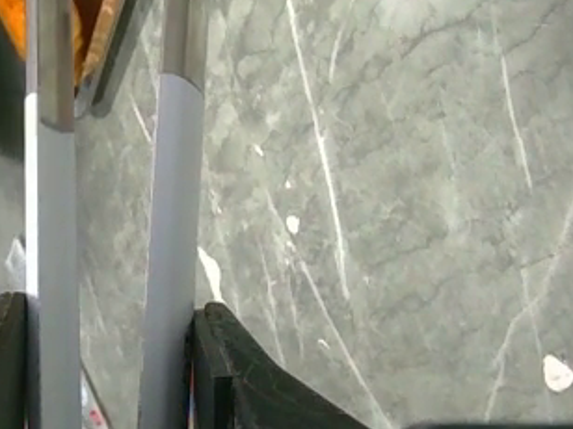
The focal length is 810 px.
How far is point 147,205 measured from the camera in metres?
0.393

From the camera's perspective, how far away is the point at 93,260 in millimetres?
492

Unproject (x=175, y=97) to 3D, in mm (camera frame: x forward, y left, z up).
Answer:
(136, 19, 20)

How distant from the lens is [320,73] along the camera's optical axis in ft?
0.813

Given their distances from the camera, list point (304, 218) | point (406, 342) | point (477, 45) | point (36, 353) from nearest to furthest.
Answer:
point (36, 353) → point (477, 45) → point (406, 342) → point (304, 218)

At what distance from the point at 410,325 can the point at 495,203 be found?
0.060m

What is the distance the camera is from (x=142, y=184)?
390 millimetres

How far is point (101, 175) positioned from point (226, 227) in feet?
0.415

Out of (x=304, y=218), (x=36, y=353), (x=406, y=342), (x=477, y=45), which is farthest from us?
(x=304, y=218)

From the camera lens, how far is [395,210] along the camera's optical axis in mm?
243

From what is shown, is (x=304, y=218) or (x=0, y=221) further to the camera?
(x=0, y=221)

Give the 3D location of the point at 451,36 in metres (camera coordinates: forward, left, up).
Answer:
(0.203, -0.038, 0.043)

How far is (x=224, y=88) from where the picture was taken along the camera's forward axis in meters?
0.295

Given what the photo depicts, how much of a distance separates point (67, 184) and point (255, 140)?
0.163m

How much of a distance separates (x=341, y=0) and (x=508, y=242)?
7.9cm

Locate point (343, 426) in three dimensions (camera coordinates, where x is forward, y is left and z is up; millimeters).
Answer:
(90, -6, -23)

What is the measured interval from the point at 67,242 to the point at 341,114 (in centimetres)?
13.3

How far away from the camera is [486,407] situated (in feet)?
0.789

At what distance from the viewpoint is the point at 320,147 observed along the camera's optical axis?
0.261 m

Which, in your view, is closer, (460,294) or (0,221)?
(460,294)

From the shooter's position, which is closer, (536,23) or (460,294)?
(536,23)

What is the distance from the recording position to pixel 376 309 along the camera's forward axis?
26.8 centimetres

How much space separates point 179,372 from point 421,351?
141 millimetres
